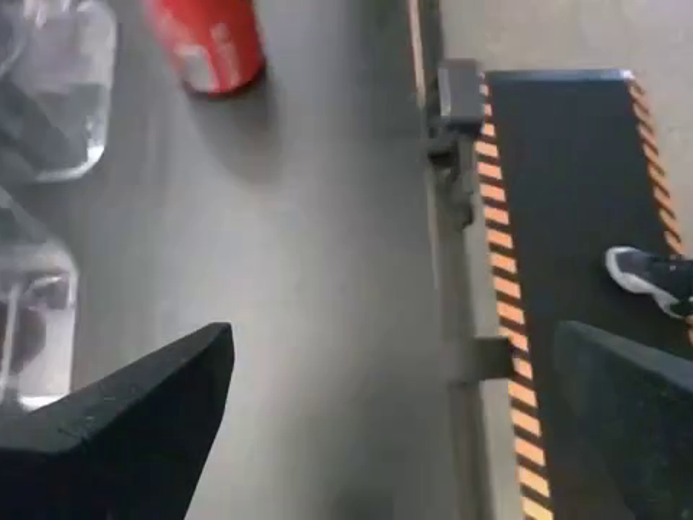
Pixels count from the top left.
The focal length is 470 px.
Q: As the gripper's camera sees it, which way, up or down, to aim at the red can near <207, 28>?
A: up
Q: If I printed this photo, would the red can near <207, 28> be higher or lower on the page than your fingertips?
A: higher
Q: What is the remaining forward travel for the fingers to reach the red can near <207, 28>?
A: 21.1 cm
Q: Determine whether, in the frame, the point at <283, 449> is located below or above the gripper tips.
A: below
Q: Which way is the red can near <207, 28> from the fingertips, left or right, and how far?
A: left by 9.6 cm
